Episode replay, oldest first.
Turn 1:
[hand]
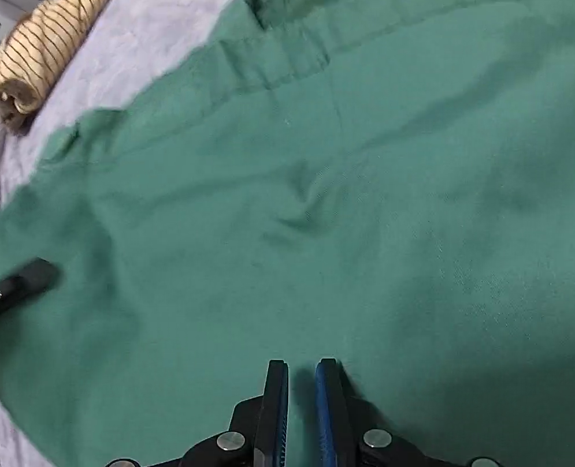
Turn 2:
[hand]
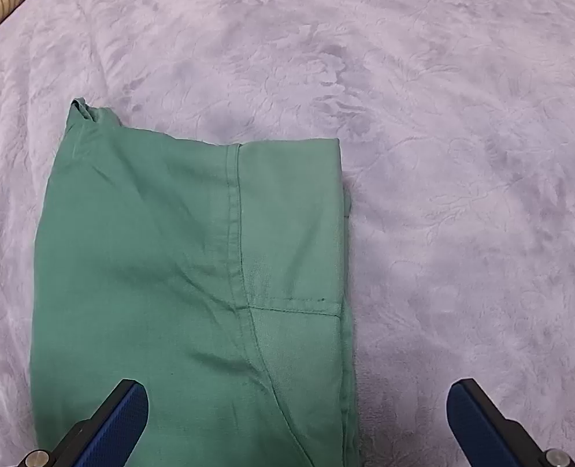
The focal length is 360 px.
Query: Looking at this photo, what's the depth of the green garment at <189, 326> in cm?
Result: 21.1 centimetres
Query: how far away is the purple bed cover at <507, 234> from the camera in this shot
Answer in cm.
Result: 24.7 centimetres
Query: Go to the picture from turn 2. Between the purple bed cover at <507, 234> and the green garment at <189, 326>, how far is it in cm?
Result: 24.8 centimetres
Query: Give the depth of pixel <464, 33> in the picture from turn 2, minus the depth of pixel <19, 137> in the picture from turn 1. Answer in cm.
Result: -27.5 centimetres
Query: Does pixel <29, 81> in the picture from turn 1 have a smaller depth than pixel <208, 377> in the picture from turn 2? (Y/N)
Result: N
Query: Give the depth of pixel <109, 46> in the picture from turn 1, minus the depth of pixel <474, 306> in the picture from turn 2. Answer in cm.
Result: 16.7 centimetres
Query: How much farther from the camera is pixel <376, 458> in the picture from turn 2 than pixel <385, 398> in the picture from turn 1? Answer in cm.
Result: 10.2 centimetres
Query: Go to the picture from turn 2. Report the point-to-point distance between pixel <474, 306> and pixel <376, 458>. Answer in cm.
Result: 13.1 centimetres
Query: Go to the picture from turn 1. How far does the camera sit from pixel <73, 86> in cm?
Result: 45.1 centimetres
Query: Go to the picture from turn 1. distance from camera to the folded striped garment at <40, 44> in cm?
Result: 49.2 centimetres
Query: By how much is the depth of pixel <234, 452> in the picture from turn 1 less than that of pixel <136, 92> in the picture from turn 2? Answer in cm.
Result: 26.0 centimetres
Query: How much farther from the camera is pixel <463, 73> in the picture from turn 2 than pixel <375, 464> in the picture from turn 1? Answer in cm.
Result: 24.3 centimetres
